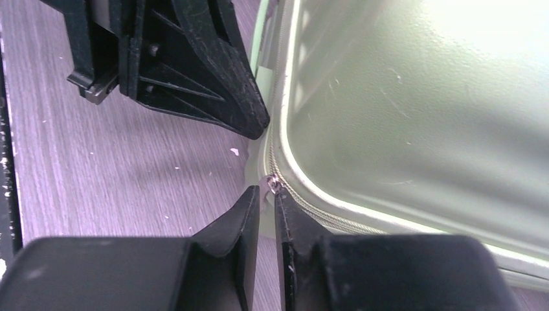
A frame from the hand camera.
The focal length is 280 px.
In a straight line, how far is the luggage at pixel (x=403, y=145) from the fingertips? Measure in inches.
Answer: 2.8 inches
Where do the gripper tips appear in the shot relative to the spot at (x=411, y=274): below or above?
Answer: above
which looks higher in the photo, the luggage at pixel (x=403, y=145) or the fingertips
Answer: the luggage at pixel (x=403, y=145)
